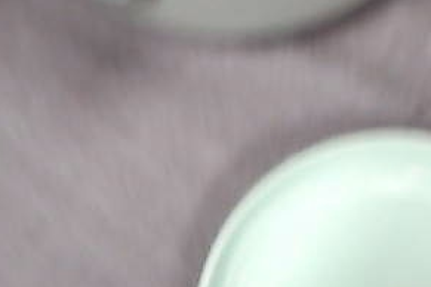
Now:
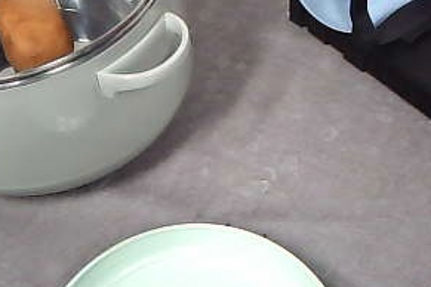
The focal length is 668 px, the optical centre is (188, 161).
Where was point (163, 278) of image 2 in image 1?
[372, 203]
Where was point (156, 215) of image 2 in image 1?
[359, 100]
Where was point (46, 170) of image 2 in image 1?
[237, 20]
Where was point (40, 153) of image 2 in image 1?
out of view
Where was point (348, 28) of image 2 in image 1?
out of view
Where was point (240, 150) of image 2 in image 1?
out of view
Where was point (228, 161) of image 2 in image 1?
out of view
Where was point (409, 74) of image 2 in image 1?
out of view
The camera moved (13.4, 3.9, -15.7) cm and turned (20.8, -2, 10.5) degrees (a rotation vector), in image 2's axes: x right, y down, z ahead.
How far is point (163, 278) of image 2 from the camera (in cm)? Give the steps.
Same point in image 1: (372, 203)
Lens distortion: small
Without the rotation = (372, 203) rotated by (-20.8, 2, -10.5) degrees = (443, 422)
Disparity in x = 443 − 163 = 280 px
Pixels from centre = 443 − 188 = 255 px
Depth = (focal length × move right − pixels from centre × move ahead) / disparity = (668 × 13.4 − 255 × (-15.7)) / 280 = (8951.2 − (-4003.5)) / 280 = 12954.7 / 280 = 46.3 cm
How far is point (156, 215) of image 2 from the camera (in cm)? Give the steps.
Same point in image 1: (359, 100)
Lens distortion: small
Without the rotation = (359, 100) rotated by (-20.8, 2, -10.5) degrees = (397, 312)
Disparity in x = 397 − 156 = 241 px
Pixels from centre = 397 − 188 = 209 px
Depth = (focal length × move right − pixels from centre × move ahead) / disparity = (668 × 13.4 − 209 × (-15.7)) / 241 = (8951.2 − (-3281.3)) / 241 = 12232.5 / 241 = 50.8 cm
